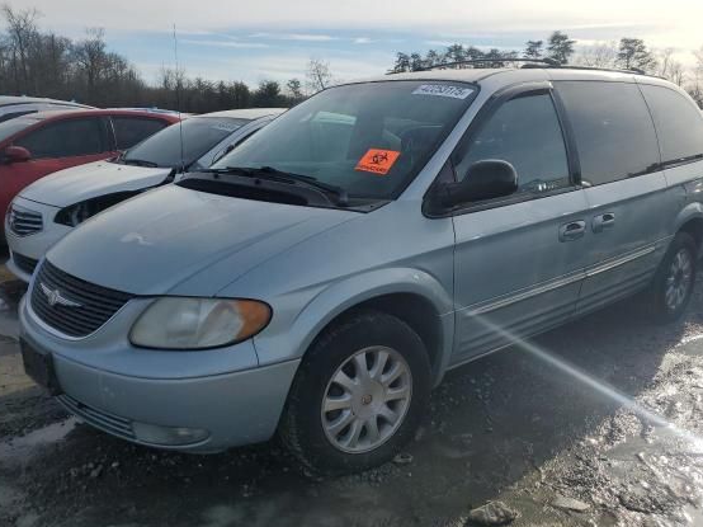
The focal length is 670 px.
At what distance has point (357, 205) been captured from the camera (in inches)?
120

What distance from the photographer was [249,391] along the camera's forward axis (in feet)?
8.34

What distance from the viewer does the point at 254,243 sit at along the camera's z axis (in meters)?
2.76

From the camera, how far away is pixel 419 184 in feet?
10.2

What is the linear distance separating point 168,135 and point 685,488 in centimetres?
576

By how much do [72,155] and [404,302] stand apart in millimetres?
5868

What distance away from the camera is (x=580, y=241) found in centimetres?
385

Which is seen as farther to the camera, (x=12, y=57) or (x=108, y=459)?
(x=12, y=57)

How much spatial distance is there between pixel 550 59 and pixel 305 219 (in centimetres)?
244

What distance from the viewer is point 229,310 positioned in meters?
2.54

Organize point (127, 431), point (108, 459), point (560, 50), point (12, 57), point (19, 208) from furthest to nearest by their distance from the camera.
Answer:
point (12, 57)
point (560, 50)
point (19, 208)
point (108, 459)
point (127, 431)

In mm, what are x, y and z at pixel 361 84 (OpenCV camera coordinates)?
(60, -1109, 4145)

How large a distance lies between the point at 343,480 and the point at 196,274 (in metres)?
1.15

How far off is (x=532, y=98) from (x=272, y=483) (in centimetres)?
249

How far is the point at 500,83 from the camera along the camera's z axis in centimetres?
361

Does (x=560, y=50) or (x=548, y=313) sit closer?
(x=548, y=313)

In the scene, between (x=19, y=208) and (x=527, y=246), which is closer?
(x=527, y=246)

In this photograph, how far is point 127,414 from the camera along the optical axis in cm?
257

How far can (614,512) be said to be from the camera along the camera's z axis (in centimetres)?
279

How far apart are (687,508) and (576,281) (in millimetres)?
1457

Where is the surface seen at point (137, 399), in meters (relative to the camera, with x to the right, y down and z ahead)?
(-0.80, 0.51, 2.52)

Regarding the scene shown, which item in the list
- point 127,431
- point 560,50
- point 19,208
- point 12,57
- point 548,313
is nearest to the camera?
point 127,431

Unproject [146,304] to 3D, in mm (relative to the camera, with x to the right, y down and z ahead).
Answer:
(-790, 157, 2590)
